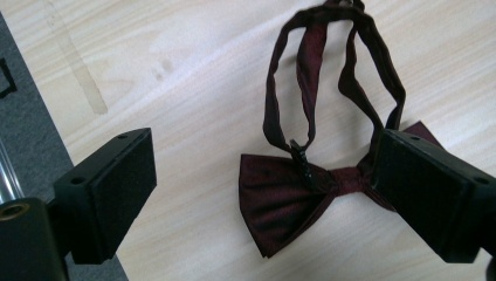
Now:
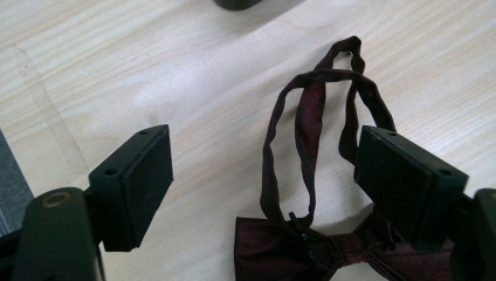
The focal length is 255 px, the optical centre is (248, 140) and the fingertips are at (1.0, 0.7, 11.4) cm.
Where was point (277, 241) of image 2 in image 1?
[279, 173]
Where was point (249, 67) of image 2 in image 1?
[255, 15]
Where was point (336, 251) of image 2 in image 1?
[334, 178]
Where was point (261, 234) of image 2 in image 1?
[264, 167]
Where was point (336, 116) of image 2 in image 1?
[337, 62]
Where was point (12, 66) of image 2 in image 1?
[41, 17]
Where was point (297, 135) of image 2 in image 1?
[298, 71]
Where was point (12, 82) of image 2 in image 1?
[40, 31]
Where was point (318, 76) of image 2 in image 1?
[319, 13]
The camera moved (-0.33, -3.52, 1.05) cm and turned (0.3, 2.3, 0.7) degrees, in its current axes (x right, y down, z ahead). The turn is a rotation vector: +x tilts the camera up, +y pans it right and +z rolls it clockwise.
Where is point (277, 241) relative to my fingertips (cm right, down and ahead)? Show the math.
Match in image 1: (279, 173)
Lens distortion: small
Corrected for the turn = (279, 173) rotated by (-0.3, -2.3, -0.7) degrees = (269, 174)
Shift in y = 174 - 241 = -67 px
Pixels from centre = 174 - 140 = 34 px
Depth = (focal length · move down - pixels from centre · move ahead) / shift = (255 · (-3.52) - 34 · 1.05) / (-67) = (-897.6 - 35.7) / (-67) = -933.3 / (-67) = 13.9 cm
Right of the camera = (x - centre x) · depth / focal length = (277 - 248) · 13.9 / 255 = 1.6 cm
Down from the camera = (y - centre y) · depth / focal length = (241 - 140) · 13.9 / 255 = 5.5 cm
Offset = (right, down, depth) - fingertips = (1.6, 5.5, 13.9) - (1.0, 0.7, 11.4) = (0.6, 4.8, 2.5) cm
Between the fingers? no
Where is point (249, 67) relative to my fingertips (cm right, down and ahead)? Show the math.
Match in image 1: (255, 15)
Lens distortion: small
Corrected for the turn = (255, 15) rotated by (-0.3, -2.3, -0.7) degrees = (243, 17)
Shift in y = 17 - 67 = -50 px
Pixels from centre = 17 - 140 = -123 px
Depth = (focal length · move down - pixels from centre · move ahead) / shift = (255 · (-3.52) - (-123) · 1.05) / (-50) = (-897.6 - (-129.15)) / (-50) = -768.45 / (-50) = 15.4 cm
Right of the camera = (x - centre x) · depth / focal length = (249 - 248) · 15.4 / 255 = 0.1 cm
Down from the camera = (y - centre y) · depth / focal length = (67 - 140) · 15.4 / 255 = -4.4 cm
Offset = (right, down, depth) - fingertips = (0.1, -4.4, 15.4) - (1.0, 0.7, 11.4) = (-0.9, -5.1, 4.0) cm
Between the fingers? no
